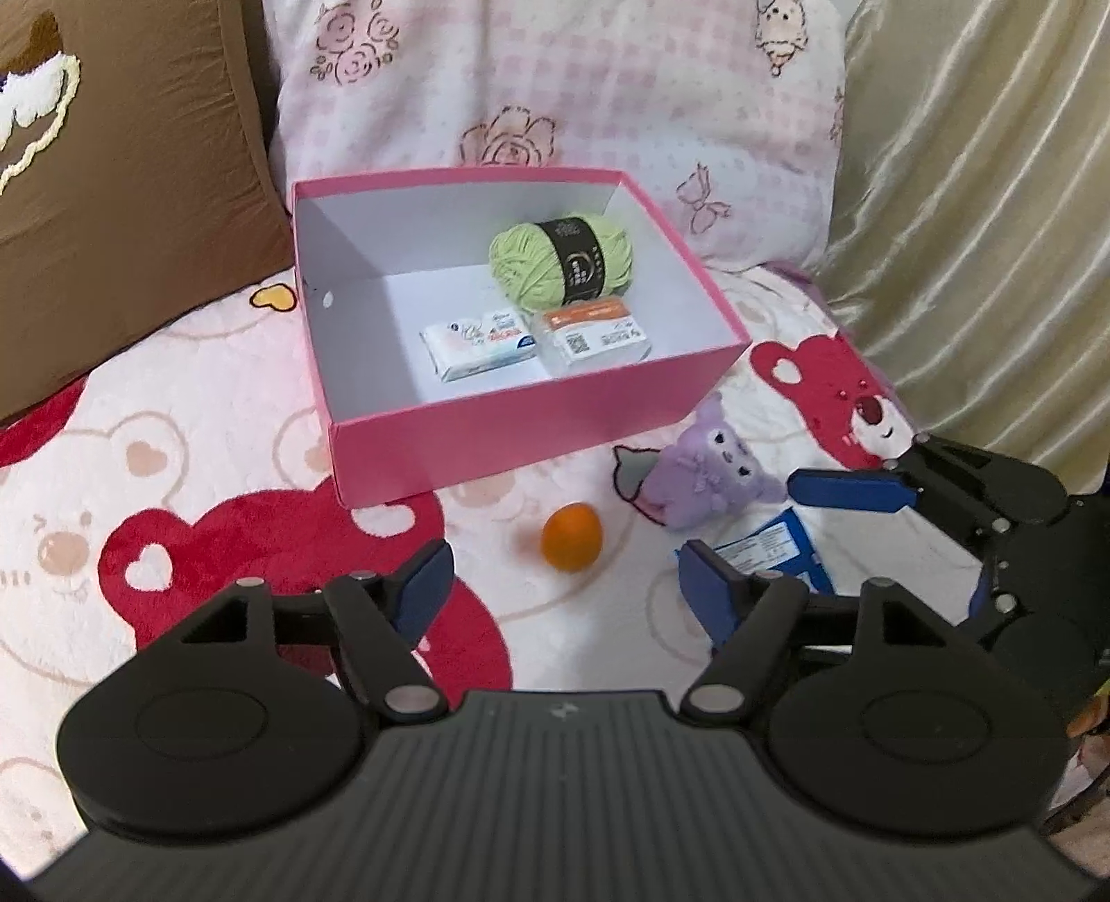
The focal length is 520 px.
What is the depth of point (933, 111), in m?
0.560
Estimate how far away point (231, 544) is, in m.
0.268
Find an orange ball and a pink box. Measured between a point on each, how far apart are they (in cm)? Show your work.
Orange ball: at (572, 531), depth ≈ 31.7 cm
Pink box: at (390, 248), depth ≈ 38.8 cm
Difference in the image plane ≈ 25.5 cm
Depth difference = 38.8 - 31.7 = 7.1 cm
Straight-line distance = sqrt(difference in the image plane^2 + depth difference^2) = sqrt(25.5^2 + 7.1^2) = 26.5 cm
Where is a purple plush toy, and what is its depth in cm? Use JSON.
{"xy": [707, 474], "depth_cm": 36.1}
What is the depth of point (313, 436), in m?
0.324
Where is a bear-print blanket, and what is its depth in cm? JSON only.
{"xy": [171, 477], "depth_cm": 27.3}
